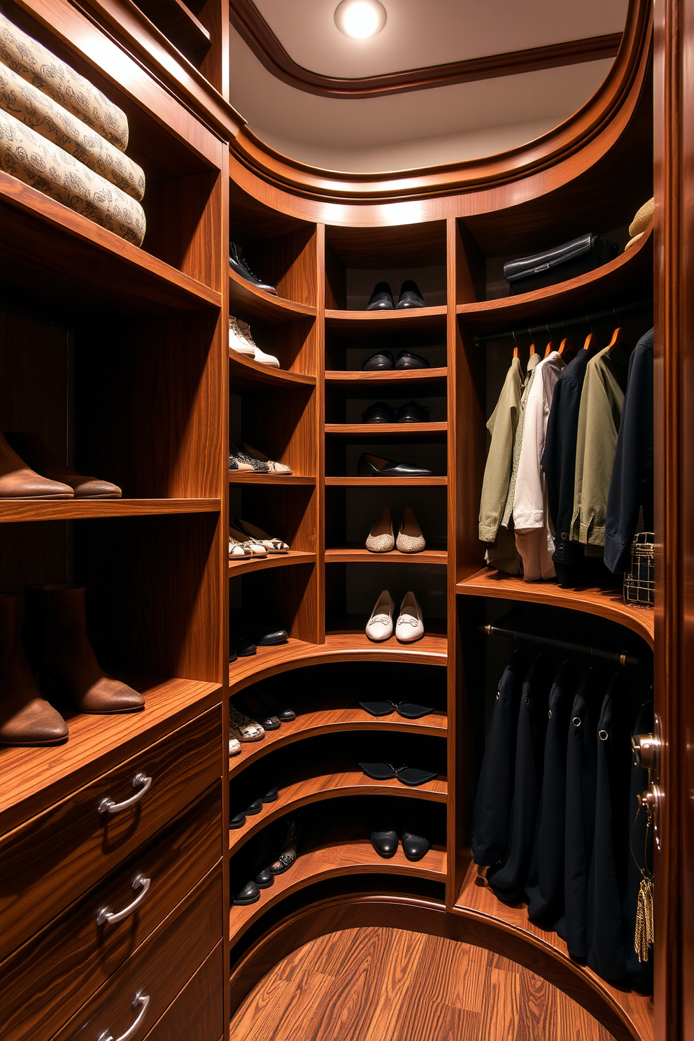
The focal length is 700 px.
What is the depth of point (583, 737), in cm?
183.0
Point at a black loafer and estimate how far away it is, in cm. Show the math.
Pixel: (388, 467)
Endpoints: (357, 464), (431, 471)
Span in pixels = sqrt((431 - 357)^2 + (471 - 464)^2) = 74 px
Actual span ≈ 24.5 cm
Depth = focal length * actual span / span in pixels = 700 * 24.5 / 74 = 231.8 cm
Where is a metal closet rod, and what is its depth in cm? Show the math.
Pixel: (564, 324)
Endpoints: (474, 341), (651, 305)
Span in pixels = sqrt((651 - 474)^2 + (341 - 305)^2) = 181 px
Actual span ≈ 51.6 cm
Depth = focal length * actual span / span in pixels = 700 * 51.6 / 181 = 199.6 cm
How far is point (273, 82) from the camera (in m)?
2.234
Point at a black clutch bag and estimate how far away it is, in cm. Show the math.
Pixel: (557, 264)
Endpoints: (507, 280), (615, 245)
Span in pixels = sqrt((615 - 507)^2 + (280 - 245)^2) = 114 px
Actual span ≈ 32.3 cm
Depth = focal length * actual span / span in pixels = 700 * 32.3 / 114 = 198.3 cm
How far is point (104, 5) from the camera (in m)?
1.233
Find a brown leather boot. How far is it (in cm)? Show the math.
Pixel: (71, 653)
Endpoints: (30, 586), (109, 712)
Span in pixels = sqrt((109 - 30)^2 + (712 - 586)^2) = 149 px
Actual span ≈ 28.4 cm
Depth = focal length * actual span / span in pixels = 700 * 28.4 / 149 = 133.4 cm
